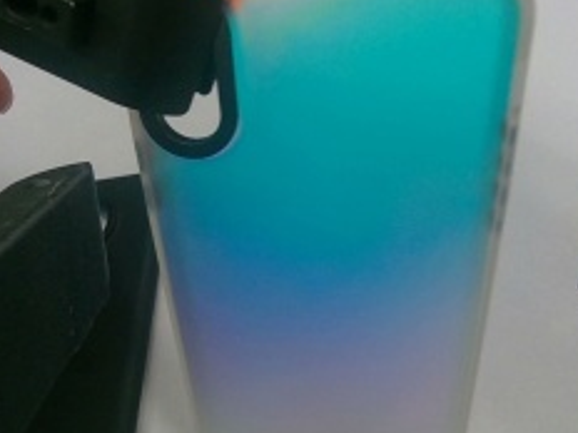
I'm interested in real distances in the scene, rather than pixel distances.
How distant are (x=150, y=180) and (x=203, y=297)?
0.116 ft

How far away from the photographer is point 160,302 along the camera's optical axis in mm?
256

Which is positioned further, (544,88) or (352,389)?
(544,88)

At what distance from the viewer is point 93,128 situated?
34.0cm

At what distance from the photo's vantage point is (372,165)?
113mm

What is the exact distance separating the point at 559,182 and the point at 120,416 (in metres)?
0.217

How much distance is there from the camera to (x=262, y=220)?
0.404 feet

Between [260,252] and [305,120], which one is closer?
[305,120]

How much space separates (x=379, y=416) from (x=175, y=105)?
0.113 meters

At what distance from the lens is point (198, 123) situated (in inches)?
4.30

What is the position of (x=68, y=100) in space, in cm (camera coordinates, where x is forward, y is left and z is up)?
(36.2, 14.7, 7.7)

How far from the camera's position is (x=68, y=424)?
0.218 metres

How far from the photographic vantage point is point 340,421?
0.163 metres

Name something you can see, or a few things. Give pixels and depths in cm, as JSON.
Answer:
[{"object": "phone case", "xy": [340, 222], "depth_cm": 12.3}]

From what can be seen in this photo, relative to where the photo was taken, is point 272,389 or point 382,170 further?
point 272,389

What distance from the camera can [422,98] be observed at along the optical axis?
0.341ft

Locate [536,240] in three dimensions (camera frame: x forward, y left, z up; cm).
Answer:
(23.4, -10.9, -1.0)

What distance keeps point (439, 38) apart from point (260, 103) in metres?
0.036
